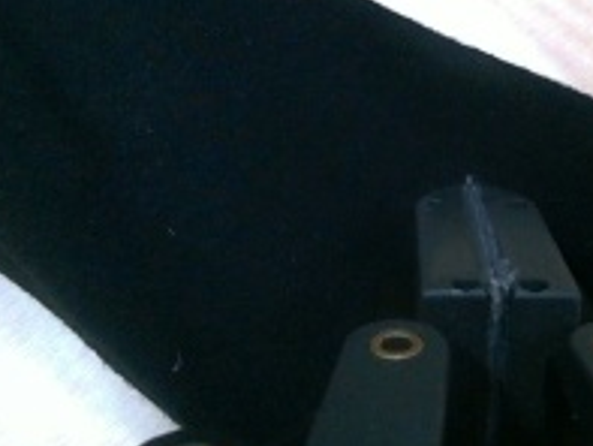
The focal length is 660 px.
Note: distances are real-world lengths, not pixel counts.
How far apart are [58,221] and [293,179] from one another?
3.4 centimetres

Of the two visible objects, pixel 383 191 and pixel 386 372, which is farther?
pixel 383 191

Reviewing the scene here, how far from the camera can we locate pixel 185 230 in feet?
0.330

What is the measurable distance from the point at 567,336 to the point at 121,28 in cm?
9.1

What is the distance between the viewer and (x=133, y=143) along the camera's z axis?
0.354 feet

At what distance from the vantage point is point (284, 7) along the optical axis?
0.118 m

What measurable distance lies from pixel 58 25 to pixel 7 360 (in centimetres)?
5.8

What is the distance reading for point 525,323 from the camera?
0.241 feet

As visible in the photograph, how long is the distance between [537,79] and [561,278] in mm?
41

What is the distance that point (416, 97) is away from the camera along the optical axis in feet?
0.348

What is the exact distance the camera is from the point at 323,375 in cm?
9.1

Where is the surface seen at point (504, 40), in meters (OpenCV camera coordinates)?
(0.042, -0.037, 0.128)

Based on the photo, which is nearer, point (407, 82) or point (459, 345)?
point (459, 345)

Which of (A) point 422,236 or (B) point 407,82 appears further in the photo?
(B) point 407,82

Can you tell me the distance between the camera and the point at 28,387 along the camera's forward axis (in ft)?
0.385

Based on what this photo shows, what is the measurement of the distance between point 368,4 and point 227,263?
0.053m

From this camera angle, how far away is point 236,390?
0.091 meters

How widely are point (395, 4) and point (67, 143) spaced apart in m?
0.068

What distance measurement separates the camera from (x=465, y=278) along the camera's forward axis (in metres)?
0.077

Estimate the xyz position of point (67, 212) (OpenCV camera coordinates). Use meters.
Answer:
(-0.033, -0.002, 0.103)

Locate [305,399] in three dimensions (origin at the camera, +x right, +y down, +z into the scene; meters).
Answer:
(0.002, 0.024, 0.090)
